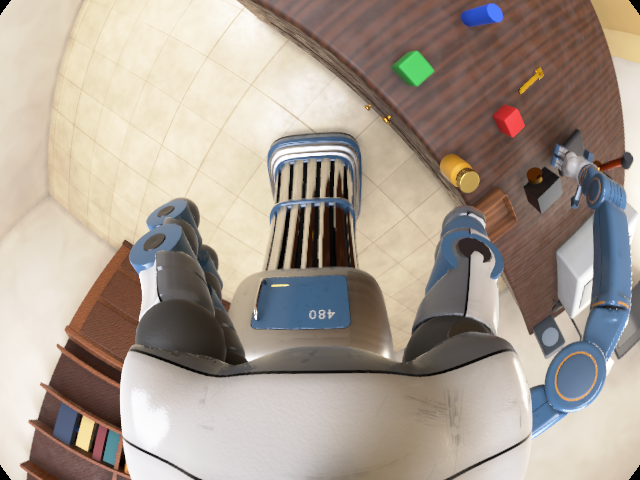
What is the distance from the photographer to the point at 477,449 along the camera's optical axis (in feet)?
0.071

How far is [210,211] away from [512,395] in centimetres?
161.9

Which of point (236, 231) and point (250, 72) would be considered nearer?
point (250, 72)

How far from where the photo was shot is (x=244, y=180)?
1.309 m

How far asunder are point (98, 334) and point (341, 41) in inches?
78.35

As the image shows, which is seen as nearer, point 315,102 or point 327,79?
point 327,79

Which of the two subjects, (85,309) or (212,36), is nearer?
(212,36)

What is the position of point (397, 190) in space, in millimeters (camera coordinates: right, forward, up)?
(466, 1345, 297)

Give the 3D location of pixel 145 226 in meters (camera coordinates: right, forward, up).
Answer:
(-1.380, 1.509, 0.107)

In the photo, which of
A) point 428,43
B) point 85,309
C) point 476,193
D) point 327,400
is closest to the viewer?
point 327,400

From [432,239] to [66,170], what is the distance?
3.106m

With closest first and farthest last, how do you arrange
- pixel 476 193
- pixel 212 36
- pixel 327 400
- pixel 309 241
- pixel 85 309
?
pixel 327 400 < pixel 476 193 < pixel 309 241 < pixel 212 36 < pixel 85 309

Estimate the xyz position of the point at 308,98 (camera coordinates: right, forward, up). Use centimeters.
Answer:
(-5.7, 102.5, 70.2)

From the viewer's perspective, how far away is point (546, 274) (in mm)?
704

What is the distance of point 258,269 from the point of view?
1771mm

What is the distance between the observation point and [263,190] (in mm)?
1353

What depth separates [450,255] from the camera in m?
0.073

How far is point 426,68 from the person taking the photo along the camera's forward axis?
292mm

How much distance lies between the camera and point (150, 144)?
1.117 meters

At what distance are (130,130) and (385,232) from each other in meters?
1.833

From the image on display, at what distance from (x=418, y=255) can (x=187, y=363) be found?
5.944 ft

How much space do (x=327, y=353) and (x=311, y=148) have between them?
42.22 inches

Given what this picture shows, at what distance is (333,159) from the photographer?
0.998 meters
